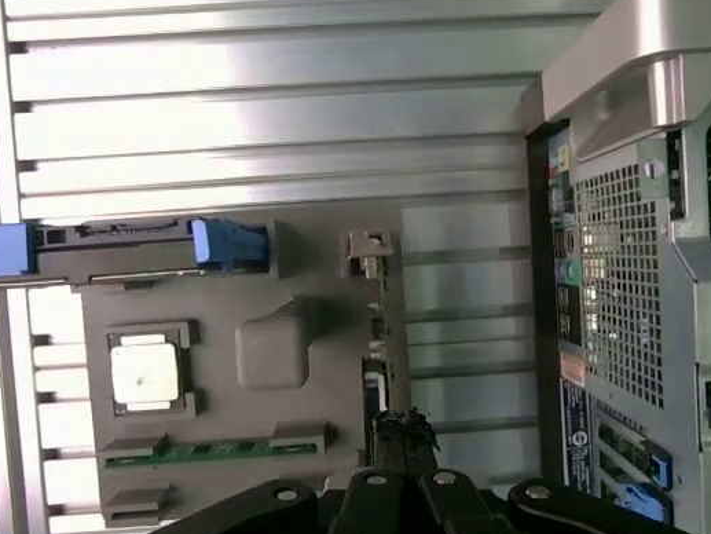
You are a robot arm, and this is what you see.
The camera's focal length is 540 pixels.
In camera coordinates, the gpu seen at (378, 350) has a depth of 299 millimeters.
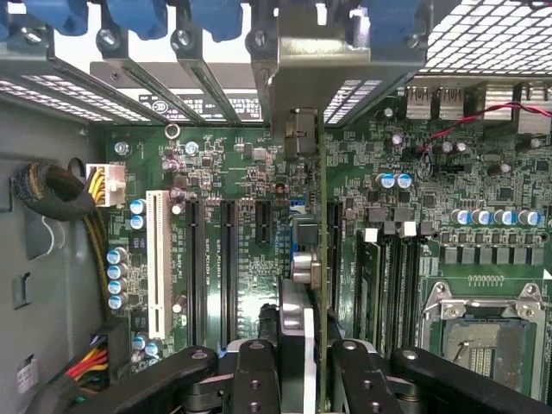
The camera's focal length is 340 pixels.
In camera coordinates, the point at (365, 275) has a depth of 199 millimeters.
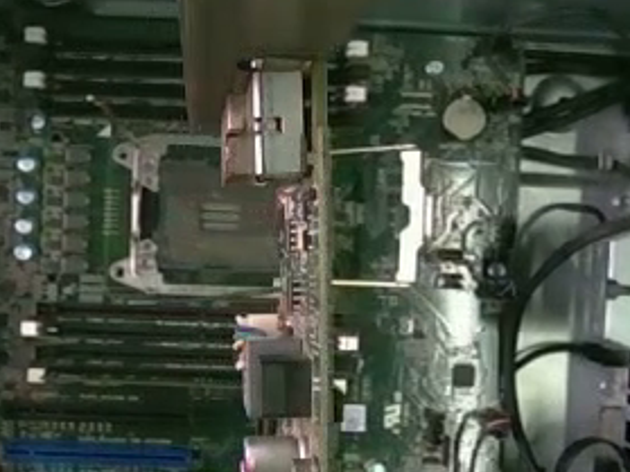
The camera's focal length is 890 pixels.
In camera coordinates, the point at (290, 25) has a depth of 114 millimeters.
